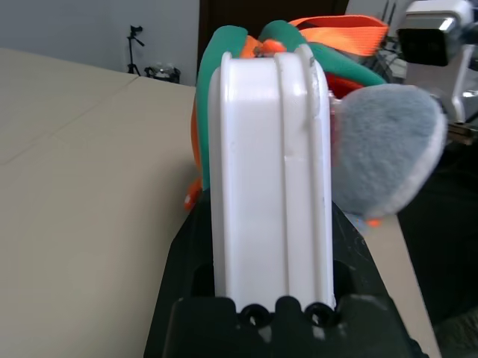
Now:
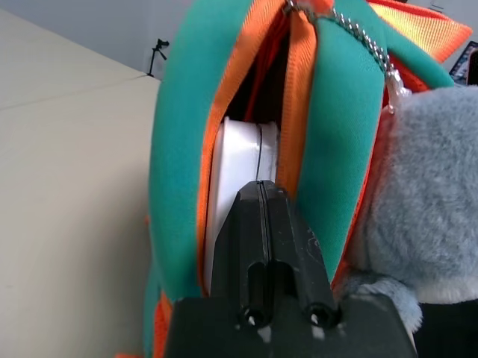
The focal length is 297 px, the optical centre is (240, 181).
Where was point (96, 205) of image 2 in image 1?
[143, 203]
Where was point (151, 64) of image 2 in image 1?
[131, 53]
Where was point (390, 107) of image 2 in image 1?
[332, 111]
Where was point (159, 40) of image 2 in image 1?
[132, 27]
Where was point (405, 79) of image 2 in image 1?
[344, 82]
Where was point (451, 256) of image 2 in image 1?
[376, 190]
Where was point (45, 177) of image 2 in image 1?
[98, 191]
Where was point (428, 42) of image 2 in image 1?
[359, 45]
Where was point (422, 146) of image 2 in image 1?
[353, 132]
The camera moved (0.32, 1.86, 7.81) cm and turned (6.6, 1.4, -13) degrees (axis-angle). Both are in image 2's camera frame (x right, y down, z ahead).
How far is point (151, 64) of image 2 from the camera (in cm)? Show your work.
Same point in image 1: (131, 53)
Lens distortion: small
Without the rotation = (131, 53) rotated by (-6.6, -1.4, 13) degrees = (155, 70)
Parallax in y = 70 − 64 = 6 px, too small to triangulate
Depth ≈ 243.6 cm
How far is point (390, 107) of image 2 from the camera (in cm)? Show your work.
Same point in image 1: (332, 111)
Lens distortion: small
Without the rotation = (332, 111) rotated by (-6.6, -1.4, 13) degrees = (332, 167)
Parallax in y = 167 − 107 = 60 px
Pixels from centre = 167 − 181 = -14 px
Depth = (focal length × move down − pixels from centre × move ahead) ÷ parallax = (297 × 1.86 − (-14) × 7.81) ÷ 60 = (552.42 − (-109.34)) ÷ 60 = 661.76 ÷ 60 = 11.0 cm
